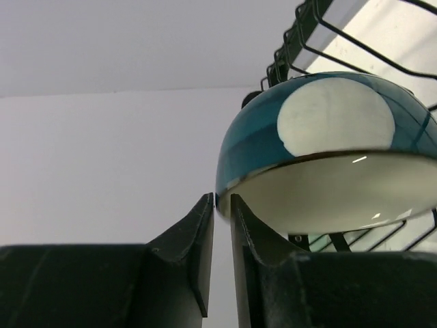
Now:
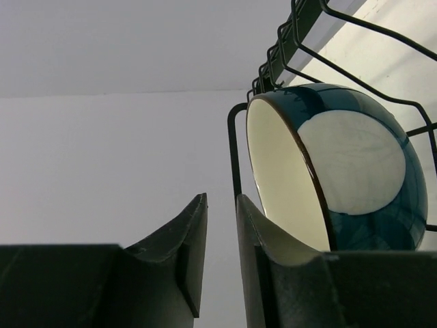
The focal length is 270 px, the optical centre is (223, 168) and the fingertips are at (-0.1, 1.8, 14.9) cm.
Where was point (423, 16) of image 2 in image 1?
out of view
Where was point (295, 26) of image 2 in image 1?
[315, 3]
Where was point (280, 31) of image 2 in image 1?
[298, 10]
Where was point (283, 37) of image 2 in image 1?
[300, 16]
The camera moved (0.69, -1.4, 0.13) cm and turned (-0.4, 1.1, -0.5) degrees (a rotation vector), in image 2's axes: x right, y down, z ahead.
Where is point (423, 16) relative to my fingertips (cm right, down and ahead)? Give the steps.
In image 1: out of view, so can't triangulate
Depth: about 21.1 cm
Right of the camera: about 15.8 cm
Down from the camera: about -12.1 cm
From the fingertips = (right, down, depth) - fingertips = (15.8, -12.1, 21.1) - (-0.1, 1.8, 14.9) = (15.9, -13.9, 6.2) cm
Between the fingers? no
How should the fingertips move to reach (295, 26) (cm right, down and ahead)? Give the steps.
In image 1: (315, 3)
Lens distortion: small
Corrected for the turn = (315, 3) rotated by (0.4, -1.1, 0.5) degrees = (311, 2)
Disparity in y = 2 - 26 = -24 px
Pixels from centre = 2 - 168 = -166 px
Depth = (focal length * move down - pixels from centre * move ahead) / disparity = (270 * (-1.4) - (-166) * 0.13) / (-24) = (-378 - (-21.58)) / (-24) = -356.42 / (-24) = 14.9 cm
Right of the camera = (x - centre x) * depth / focal length = (295 - 223) * 14.9 / 270 = 4.0 cm
Down from the camera = (y - centre y) * depth / focal length = (26 - 168) * 14.9 / 270 = -7.8 cm
From the fingertips = (right, down, depth) - fingertips = (4.0, -7.8, 14.9) - (-0.1, 1.8, 14.9) = (4.1, -9.6, 0.0) cm
Between the fingers? no
